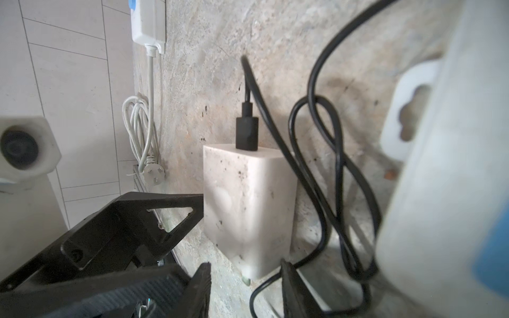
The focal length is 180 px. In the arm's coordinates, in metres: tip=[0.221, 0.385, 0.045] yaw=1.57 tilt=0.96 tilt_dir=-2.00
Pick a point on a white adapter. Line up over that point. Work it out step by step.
White adapter: pixel (147, 10)
Going straight down, the gripper lands at: (243, 273)
Offset right in the picture: about -0.175 m
Offset up in the picture: about 0.207 m
Picture right, in the arm's axes = (cos(yaw), sin(yaw)) = (cos(1.57), sin(1.57)) = (0.001, 1.000)
Picture up, in the arm's axes = (-sin(yaw), cos(yaw)) = (-1.000, 0.001)
Move = offset right * picture right + offset up * picture up = -0.175 * (0.001, 1.000) + 0.207 * (-1.000, 0.001) = (-0.207, -0.175) m
Goal = tip + move = (0.221, 0.385) + (-0.207, -0.175) = (0.014, 0.210) m
Distance to move = sqrt((-0.207)^2 + (-0.175)^2) = 0.271 m
Lined up before moving (within 0.02 m)? 0.271 >= 0.02, so no
